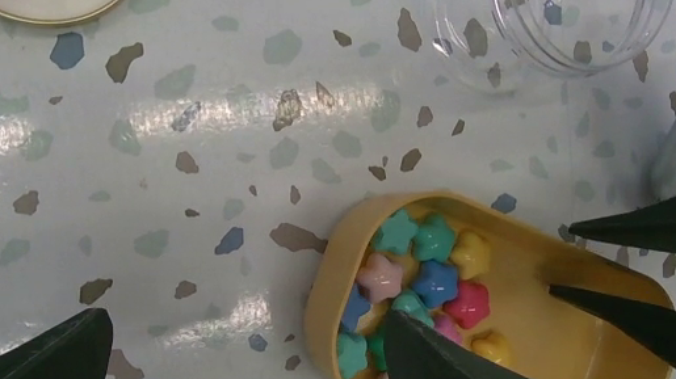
tool tip to the tray at [600, 362] (m) = 0.245
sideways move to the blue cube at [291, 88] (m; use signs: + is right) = not visible
